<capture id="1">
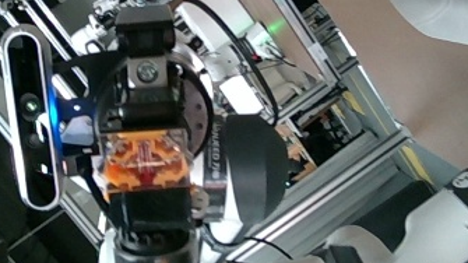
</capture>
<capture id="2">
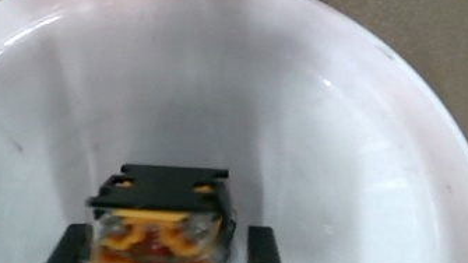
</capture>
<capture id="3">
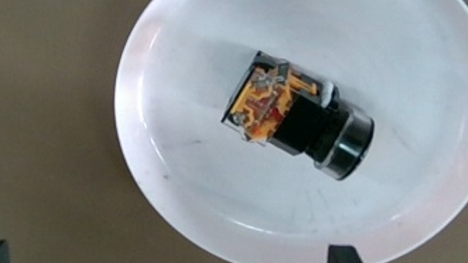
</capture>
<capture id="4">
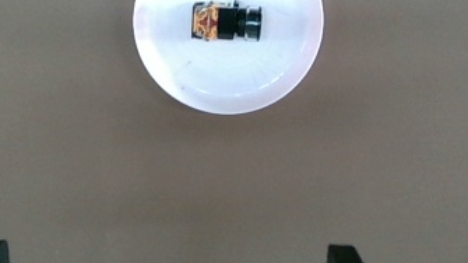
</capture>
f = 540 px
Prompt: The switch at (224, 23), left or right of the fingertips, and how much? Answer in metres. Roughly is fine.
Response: 0.03 metres right.

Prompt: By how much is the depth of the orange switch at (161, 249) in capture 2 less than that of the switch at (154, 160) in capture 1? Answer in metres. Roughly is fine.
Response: 0.08 metres.

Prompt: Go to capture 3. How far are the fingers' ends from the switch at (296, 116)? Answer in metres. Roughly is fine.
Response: 0.11 metres.

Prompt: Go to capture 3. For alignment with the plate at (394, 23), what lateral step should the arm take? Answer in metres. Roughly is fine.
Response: 0.10 metres right.

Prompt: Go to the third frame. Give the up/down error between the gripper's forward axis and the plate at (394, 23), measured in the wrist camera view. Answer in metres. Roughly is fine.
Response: 0.07 metres up.

